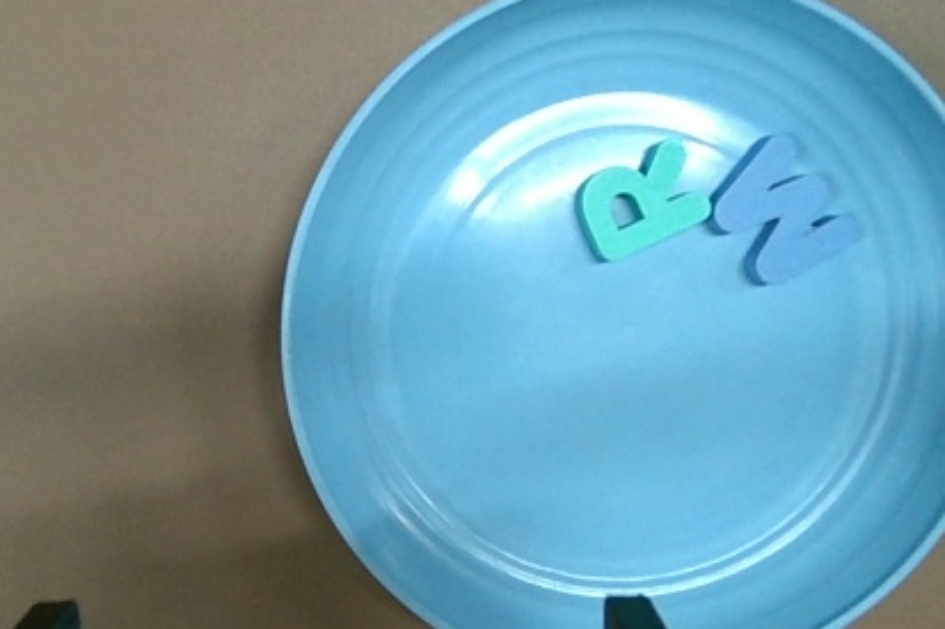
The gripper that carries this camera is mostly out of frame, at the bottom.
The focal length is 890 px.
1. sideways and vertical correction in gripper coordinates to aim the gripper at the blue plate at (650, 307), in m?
right by 0.083 m, up by 0.043 m
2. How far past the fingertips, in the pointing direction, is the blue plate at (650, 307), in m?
~0.096 m
